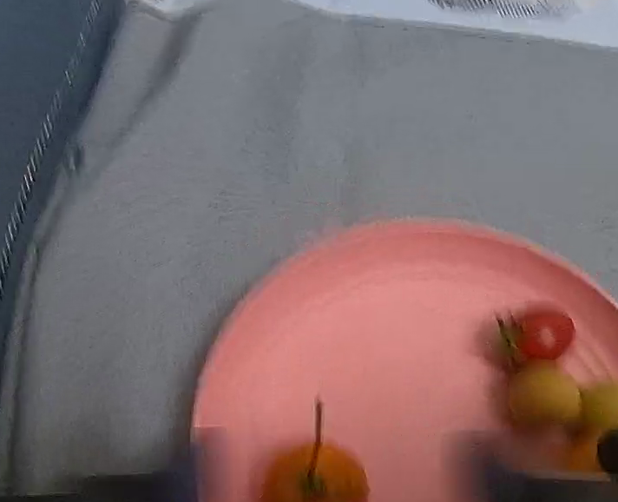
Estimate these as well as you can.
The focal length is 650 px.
<question>What's the depth of the spot at pixel column 25, row 57 in this frame in centimetres?</question>
<answer>28.2 centimetres</answer>
<question>How far back from the lens is the spot at pixel column 109, row 204 in centimetres?</question>
<answer>29.8 centimetres</answer>
<question>What distance is there between the spot at pixel column 131, row 435 and the spot at pixel column 117, row 429 in centimetres?</question>
<answer>0.6 centimetres</answer>
<question>Estimate depth: the spot at pixel column 437, row 332. [centimetres]</question>
<answer>27.3 centimetres</answer>
<question>Would you say the spot at pixel column 199, row 181 sits under 60 centimetres away from the camera? Yes or no?</question>
<answer>yes</answer>
